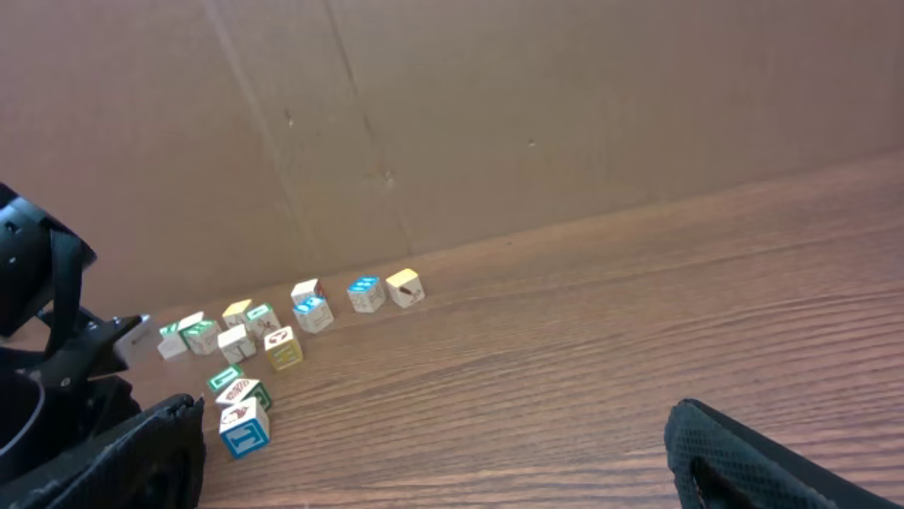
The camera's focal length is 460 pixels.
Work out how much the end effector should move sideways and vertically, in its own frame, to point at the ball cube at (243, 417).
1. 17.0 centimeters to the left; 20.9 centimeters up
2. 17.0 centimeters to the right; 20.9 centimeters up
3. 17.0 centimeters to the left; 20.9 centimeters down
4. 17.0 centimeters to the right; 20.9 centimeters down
3
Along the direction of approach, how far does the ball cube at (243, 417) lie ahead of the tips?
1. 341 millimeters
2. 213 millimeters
2
